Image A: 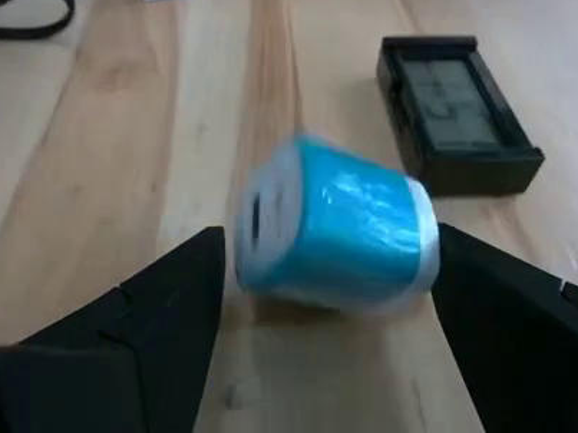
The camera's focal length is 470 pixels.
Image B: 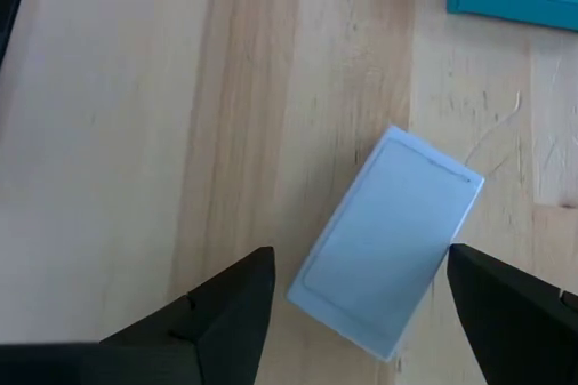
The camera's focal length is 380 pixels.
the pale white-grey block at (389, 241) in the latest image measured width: 3.4 cm
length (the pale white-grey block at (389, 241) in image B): 6.2 cm
